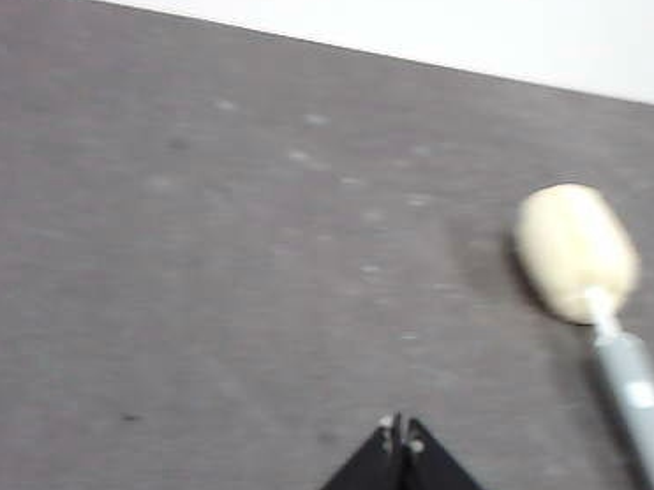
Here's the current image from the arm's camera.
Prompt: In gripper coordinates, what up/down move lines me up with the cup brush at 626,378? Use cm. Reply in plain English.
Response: For the arm to point straight at the cup brush at 626,378, its up/down shift in gripper coordinates is 9.5 cm down.

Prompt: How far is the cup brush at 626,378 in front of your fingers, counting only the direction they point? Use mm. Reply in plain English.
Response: For the fingertips to be even with the cup brush at 626,378, the arm must advance 211 mm.

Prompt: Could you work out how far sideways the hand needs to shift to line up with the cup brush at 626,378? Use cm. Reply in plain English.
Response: The lateral offset of the cup brush at 626,378 from the gripper fingertips is 10.2 cm to the right.

